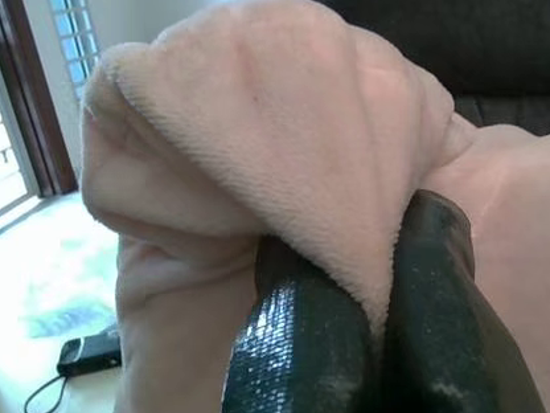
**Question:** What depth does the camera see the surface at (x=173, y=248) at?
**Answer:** 3.9 inches

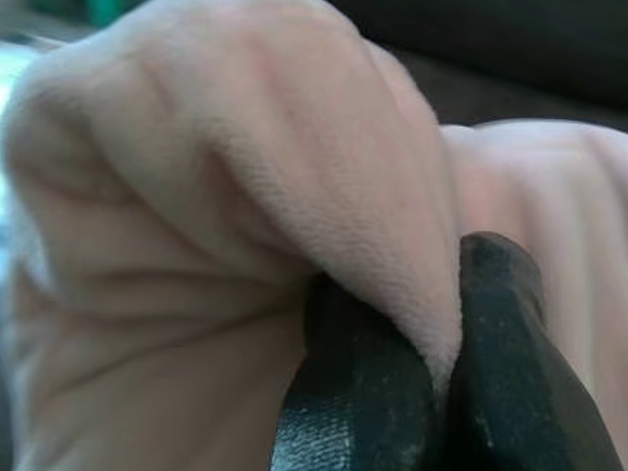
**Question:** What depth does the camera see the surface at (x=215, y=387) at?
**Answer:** 4.0 inches

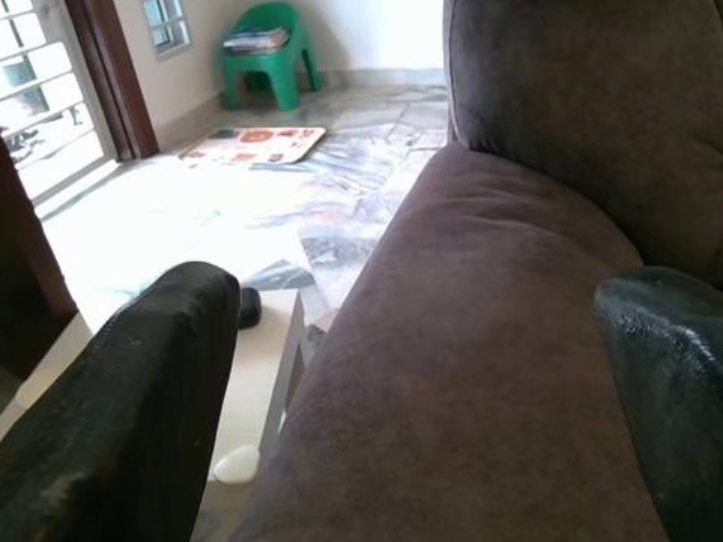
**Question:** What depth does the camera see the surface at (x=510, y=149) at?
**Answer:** 26.4 inches

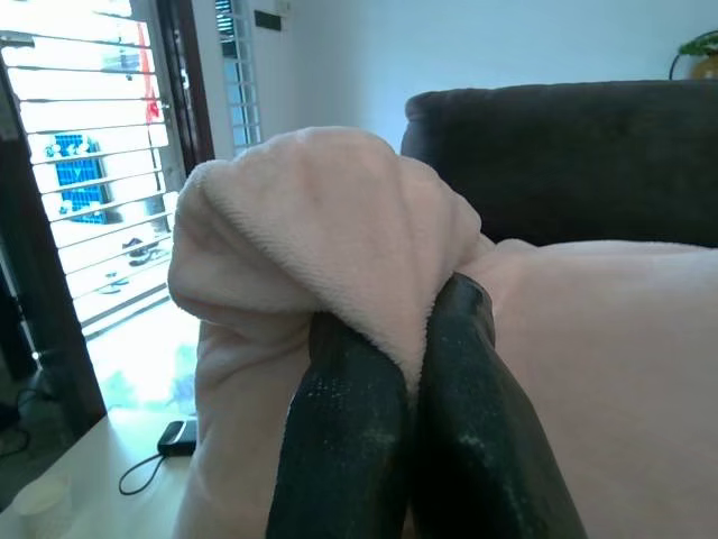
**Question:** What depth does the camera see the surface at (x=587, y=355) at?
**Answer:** 3.7 inches

